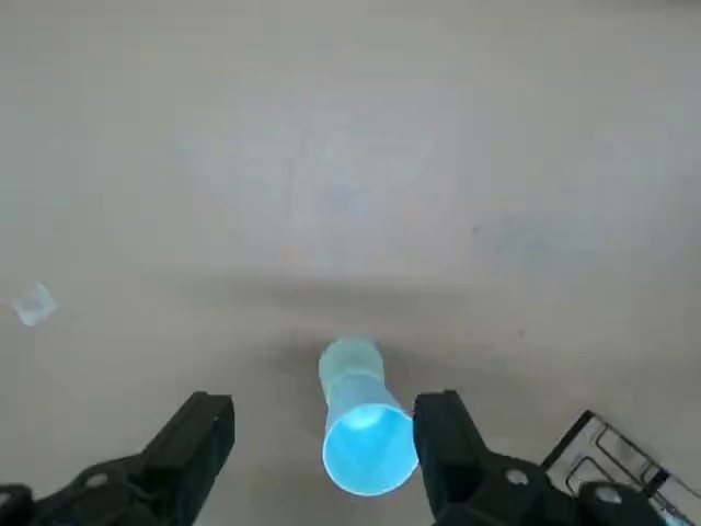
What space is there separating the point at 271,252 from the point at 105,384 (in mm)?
237

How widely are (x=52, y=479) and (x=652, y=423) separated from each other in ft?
2.337

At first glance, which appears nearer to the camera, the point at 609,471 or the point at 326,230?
the point at 326,230

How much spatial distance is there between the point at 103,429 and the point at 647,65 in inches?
29.03

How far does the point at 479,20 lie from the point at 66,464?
67.3cm

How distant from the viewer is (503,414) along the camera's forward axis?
504mm

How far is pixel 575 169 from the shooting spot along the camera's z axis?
18.86 inches

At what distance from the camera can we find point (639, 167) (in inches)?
19.05

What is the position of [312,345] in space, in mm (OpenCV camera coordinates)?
(-47, 88, 480)

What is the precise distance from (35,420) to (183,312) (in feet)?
0.673

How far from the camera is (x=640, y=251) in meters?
0.494

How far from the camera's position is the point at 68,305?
0.457 meters

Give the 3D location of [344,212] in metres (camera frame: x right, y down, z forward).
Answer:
(-0.010, -0.061, 0.467)

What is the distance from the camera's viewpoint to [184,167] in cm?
45.1

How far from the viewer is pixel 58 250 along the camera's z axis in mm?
451

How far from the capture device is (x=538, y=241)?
1.591 ft

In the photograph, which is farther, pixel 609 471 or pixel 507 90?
pixel 609 471

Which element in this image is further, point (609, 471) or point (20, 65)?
point (609, 471)

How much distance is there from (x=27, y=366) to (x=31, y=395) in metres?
0.033

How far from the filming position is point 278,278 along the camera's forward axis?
469mm

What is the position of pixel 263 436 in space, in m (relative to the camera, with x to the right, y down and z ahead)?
(-0.104, 0.195, 0.487)
